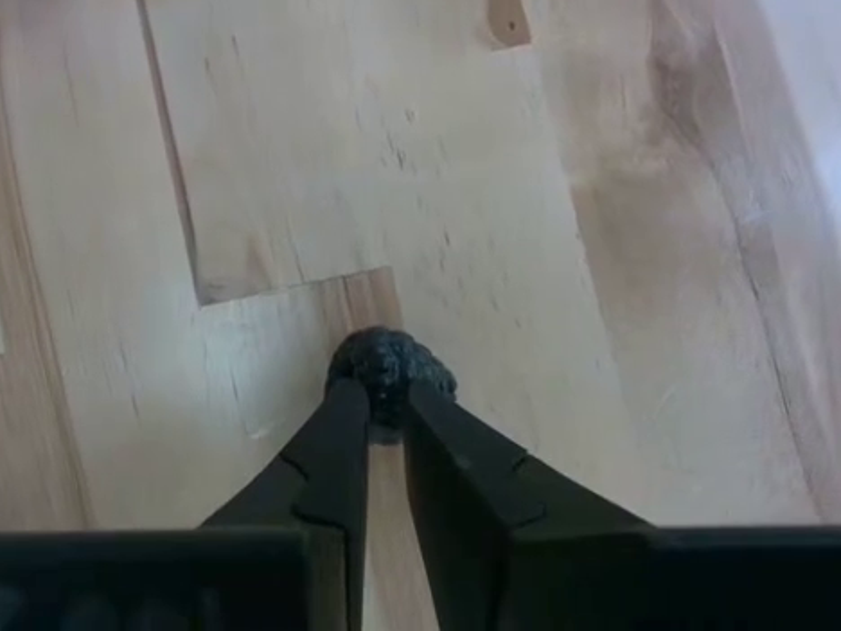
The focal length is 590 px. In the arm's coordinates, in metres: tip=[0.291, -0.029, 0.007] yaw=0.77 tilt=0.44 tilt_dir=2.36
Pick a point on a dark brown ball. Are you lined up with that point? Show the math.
Dark brown ball: at (389, 369)
Where the gripper would land: (391, 397)
Error right in the picture ≈ -0.002 m
Error up in the picture ≈ 0.007 m
Picture right, in the arm's axes = (cos(yaw), sin(yaw)) = (cos(0.77), sin(0.77)) = (0.718, 0.696)
Picture up, in the arm's axes = (-sin(yaw), cos(yaw)) = (-0.696, 0.718)
Move = error right · picture right + error up · picture up = -0.002 · (0.718, 0.696) + 0.007 · (-0.696, 0.718) = (-0.006, 0.004) m
New position = tip + move = (0.291, -0.029) + (-0.006, 0.004) = (0.285, -0.025) m
Distance to move = √((-0.006)² + 0.004²) = 0.007 m
Lined up (within 0.02 m)? 0.007 < 0.02, so yes
